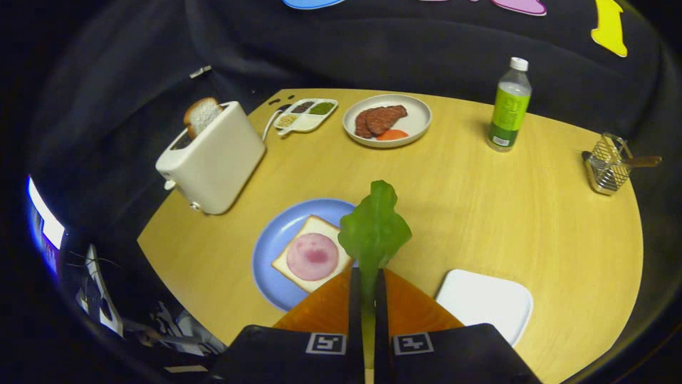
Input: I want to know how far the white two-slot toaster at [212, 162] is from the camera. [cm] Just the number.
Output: 40.6
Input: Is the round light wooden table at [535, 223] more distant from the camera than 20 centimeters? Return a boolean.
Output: True
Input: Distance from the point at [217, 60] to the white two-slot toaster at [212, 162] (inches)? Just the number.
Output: 31.3
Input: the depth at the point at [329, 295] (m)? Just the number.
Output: 0.113
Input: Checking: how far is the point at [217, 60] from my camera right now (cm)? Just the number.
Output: 79.1
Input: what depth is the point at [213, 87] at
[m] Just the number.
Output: 0.903
